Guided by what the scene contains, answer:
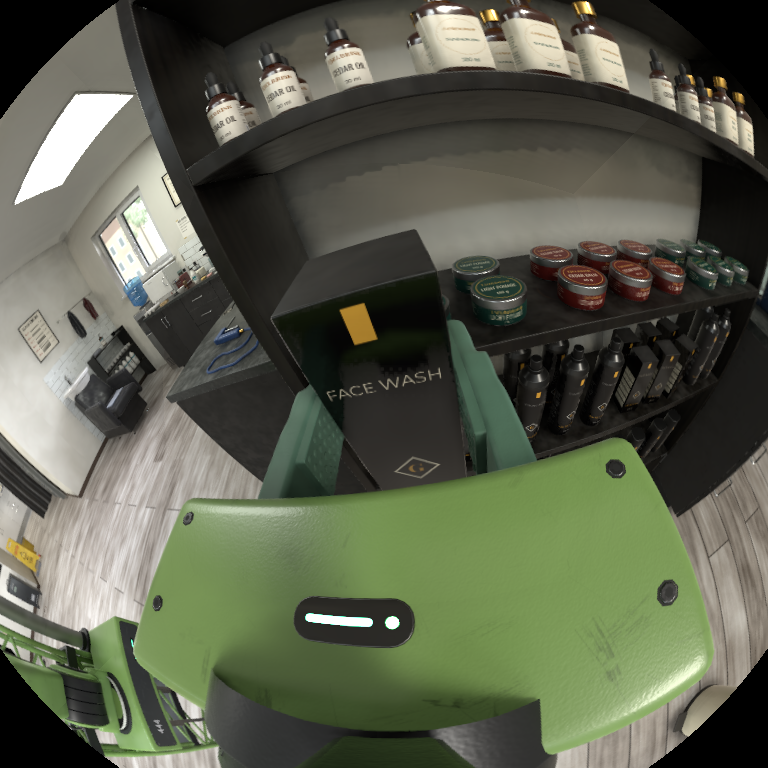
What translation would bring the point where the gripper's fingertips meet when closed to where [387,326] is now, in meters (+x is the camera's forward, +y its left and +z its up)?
(-0.068, 0.004, -0.005)

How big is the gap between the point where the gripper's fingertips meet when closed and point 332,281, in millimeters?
70

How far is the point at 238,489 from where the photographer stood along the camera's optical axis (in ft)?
4.81

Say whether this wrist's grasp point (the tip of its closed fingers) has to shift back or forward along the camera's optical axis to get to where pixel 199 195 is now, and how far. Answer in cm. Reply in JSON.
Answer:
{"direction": "forward", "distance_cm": 2.9}

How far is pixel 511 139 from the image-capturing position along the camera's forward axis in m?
0.30

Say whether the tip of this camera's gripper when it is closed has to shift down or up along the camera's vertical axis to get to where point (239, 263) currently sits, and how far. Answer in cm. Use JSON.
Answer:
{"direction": "up", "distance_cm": 9.9}

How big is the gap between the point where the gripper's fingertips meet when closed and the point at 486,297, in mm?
213

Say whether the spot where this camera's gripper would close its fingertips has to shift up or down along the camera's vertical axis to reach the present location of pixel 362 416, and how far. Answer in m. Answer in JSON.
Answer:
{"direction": "down", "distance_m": 0.033}

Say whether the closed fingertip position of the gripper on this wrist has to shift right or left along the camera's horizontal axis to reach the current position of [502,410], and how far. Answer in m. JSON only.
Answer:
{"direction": "right", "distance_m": 0.027}

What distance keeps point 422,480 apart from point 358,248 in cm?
11.6

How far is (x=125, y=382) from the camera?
7.750ft

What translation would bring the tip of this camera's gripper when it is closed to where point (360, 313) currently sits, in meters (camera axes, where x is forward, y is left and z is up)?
(-0.071, 0.012, -0.002)

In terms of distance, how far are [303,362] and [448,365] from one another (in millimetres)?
46

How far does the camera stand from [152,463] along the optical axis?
73.89 inches

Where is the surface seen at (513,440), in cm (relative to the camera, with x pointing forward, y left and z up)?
(6.3, -3.2, -1.4)

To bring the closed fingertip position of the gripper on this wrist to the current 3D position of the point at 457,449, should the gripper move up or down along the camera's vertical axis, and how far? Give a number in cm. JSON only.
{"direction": "down", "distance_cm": 5.0}

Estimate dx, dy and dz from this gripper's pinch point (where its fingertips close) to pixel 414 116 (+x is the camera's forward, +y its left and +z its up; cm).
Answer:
(6.9, -2.9, 28.2)

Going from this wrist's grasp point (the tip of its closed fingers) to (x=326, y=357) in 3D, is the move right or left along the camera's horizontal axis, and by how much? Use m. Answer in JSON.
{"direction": "left", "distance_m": 0.023}

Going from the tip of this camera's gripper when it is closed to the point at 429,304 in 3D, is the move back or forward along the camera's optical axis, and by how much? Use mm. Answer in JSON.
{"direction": "back", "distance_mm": 72}

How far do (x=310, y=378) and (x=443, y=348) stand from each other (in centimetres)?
4.4
